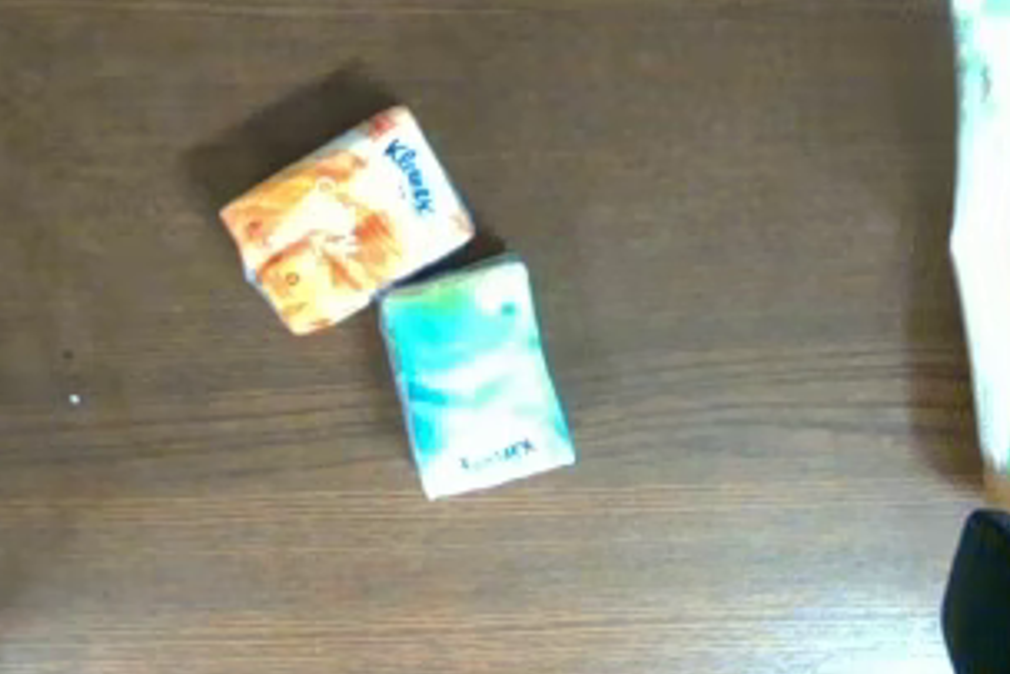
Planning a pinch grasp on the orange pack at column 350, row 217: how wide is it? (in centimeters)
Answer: Probably around 5.3 cm.
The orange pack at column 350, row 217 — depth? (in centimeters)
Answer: It's roughly 37.3 cm from the lens.
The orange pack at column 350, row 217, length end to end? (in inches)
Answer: Approximately 2.9 in.
